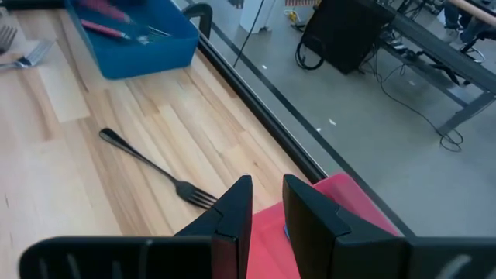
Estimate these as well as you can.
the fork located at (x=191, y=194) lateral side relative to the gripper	left
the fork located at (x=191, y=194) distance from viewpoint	34.3 cm
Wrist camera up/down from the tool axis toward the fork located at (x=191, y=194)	down
